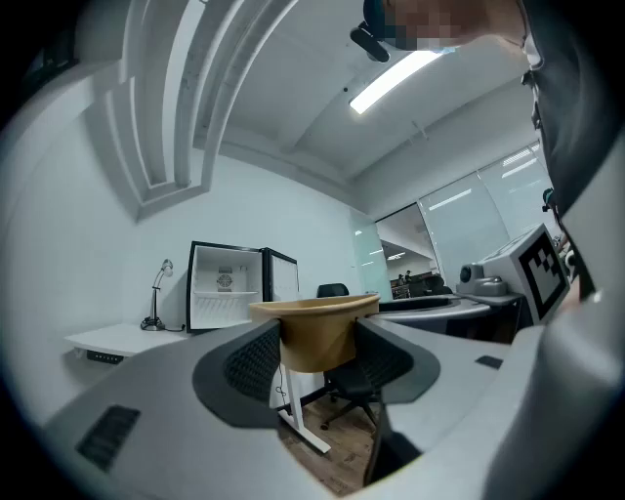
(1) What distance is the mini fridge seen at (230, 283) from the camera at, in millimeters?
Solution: about 892 millimeters
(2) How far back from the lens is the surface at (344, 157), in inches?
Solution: about 99.6 inches
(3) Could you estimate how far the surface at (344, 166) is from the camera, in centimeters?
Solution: about 272.5 centimeters
